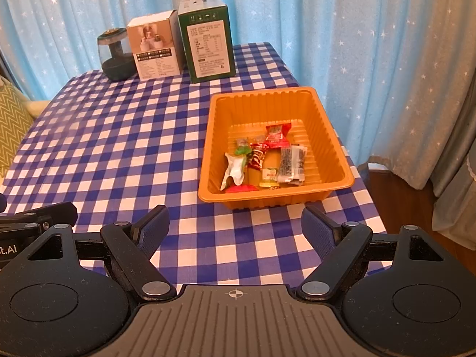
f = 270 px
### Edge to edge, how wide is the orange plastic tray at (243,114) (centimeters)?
My estimate is 21.3 cm.

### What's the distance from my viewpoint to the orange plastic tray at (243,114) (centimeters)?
Looks like 56.1 cm.

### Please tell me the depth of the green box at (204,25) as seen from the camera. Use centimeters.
Maybe 63.3 cm.

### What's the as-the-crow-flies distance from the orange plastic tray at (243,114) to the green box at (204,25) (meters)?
They're about 0.262 m apart.

